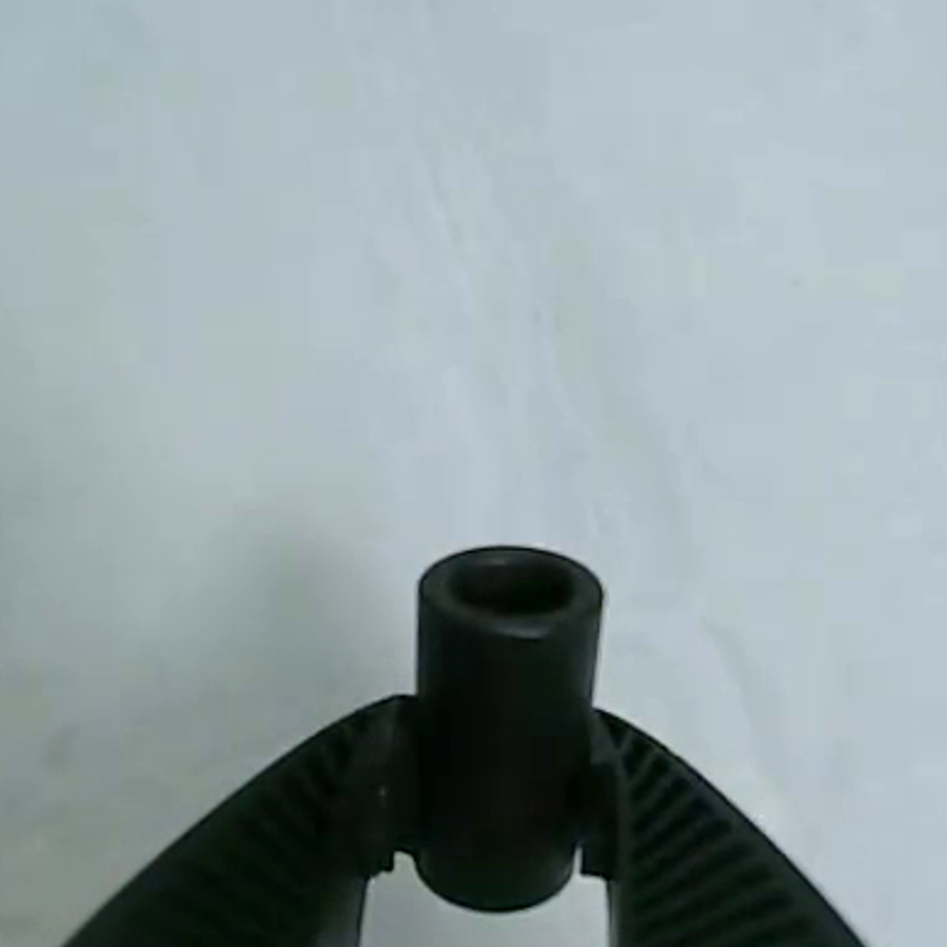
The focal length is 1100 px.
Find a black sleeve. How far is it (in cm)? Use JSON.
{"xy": [505, 693], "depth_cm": 12.0}
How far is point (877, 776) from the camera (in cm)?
16.8
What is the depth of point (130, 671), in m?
0.182
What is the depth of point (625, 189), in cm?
18.1
